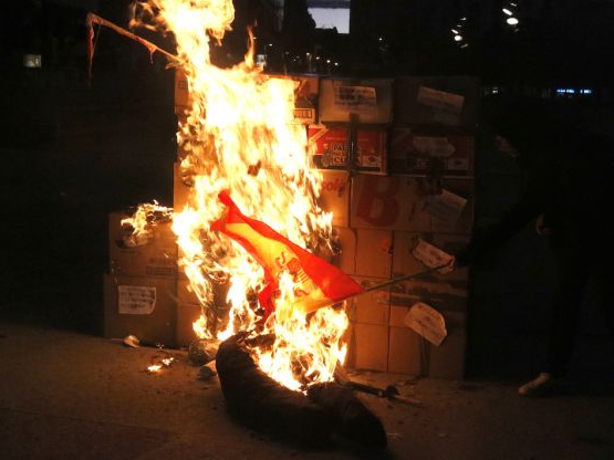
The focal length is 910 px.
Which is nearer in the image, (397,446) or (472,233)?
(397,446)

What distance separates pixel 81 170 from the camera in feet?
61.5

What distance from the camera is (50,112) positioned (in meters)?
24.1

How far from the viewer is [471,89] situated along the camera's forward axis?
17.4 ft

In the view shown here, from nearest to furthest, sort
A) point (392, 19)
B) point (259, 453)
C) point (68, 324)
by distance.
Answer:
1. point (259, 453)
2. point (68, 324)
3. point (392, 19)

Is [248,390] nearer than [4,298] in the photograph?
Yes

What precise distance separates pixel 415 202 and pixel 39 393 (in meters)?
2.51

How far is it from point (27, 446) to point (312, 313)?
182 centimetres

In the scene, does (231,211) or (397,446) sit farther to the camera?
(231,211)

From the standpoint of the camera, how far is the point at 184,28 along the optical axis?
19.5 feet

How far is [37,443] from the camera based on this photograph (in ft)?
15.1

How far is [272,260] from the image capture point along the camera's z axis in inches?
217

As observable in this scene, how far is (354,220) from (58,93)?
2180 centimetres

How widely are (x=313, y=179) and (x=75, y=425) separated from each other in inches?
79.9

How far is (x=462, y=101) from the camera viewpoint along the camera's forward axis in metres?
5.30

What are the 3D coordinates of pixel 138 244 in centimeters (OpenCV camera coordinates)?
(-115, 10, 624)

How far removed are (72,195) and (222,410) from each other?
1065 centimetres

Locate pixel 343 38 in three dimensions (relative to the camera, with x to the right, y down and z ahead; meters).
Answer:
(3.13, -16.44, 77.63)

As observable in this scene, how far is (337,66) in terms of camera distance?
6421 centimetres

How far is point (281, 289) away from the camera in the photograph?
5.51 meters

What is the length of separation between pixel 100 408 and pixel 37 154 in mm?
18031

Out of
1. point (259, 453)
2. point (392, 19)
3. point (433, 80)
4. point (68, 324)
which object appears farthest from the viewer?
point (392, 19)

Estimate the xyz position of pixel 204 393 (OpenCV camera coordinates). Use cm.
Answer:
(-61, 97, 539)
